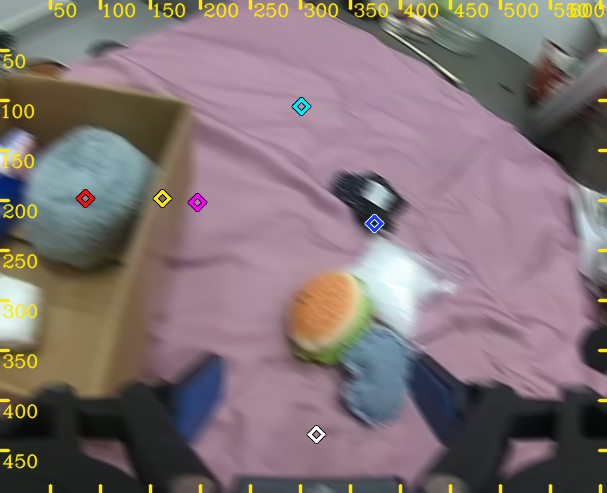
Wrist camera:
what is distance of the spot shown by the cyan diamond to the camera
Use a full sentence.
The z-distance from the camera to the spot shown by the cyan diamond is 439 mm.
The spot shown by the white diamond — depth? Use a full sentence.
From the lens, the spot shown by the white diamond is about 253 mm away.
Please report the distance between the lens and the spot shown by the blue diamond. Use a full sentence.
The distance between the camera and the spot shown by the blue diamond comes out to 369 mm.
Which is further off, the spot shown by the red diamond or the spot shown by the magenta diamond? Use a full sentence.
When the spot shown by the red diamond and the spot shown by the magenta diamond are compared by camera distance, the farther is the spot shown by the magenta diamond.
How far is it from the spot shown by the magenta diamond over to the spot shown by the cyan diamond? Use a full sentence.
The 3D distance between the spot shown by the magenta diamond and the spot shown by the cyan diamond comes to 173 mm.
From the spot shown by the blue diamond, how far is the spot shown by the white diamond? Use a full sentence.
Measured point to point, the spot shown by the blue diamond and the spot shown by the white diamond are 189 mm apart.
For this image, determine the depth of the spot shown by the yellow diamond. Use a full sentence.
The camera depth at the spot shown by the yellow diamond is 230 mm.
